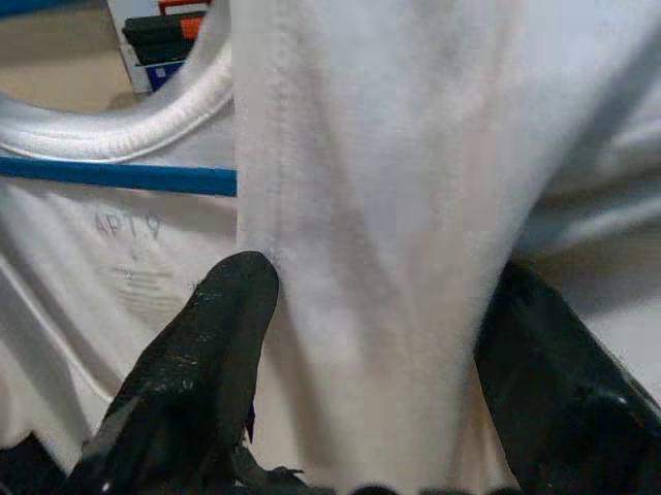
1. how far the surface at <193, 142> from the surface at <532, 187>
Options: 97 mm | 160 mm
97 mm
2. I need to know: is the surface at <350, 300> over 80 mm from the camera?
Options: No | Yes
Yes
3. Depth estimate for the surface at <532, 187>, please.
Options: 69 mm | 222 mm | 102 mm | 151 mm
69 mm
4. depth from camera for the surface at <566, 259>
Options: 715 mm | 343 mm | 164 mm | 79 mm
79 mm
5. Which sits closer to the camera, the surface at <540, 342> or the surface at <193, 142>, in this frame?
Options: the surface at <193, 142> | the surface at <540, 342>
the surface at <540, 342>
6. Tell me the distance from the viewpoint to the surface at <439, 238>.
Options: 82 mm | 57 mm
82 mm
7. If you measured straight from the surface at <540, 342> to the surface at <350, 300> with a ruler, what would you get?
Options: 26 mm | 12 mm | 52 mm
52 mm
